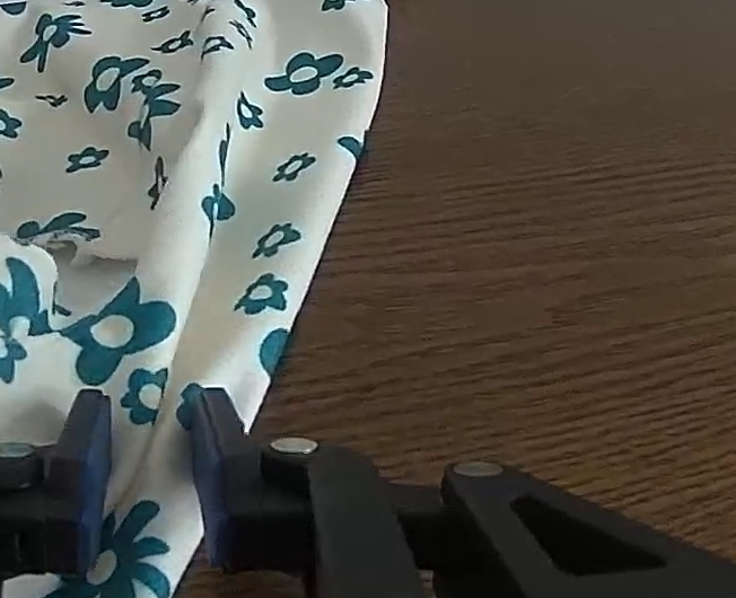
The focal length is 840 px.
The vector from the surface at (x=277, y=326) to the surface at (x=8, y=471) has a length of 10.0 centimetres.
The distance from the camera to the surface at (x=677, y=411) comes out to 17.9 centimetres.
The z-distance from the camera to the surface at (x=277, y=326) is 18.6 centimetres.
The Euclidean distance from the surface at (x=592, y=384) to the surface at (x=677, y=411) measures 2.1 centimetres.
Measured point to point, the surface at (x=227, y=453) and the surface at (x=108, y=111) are 18.3 centimetres apart.
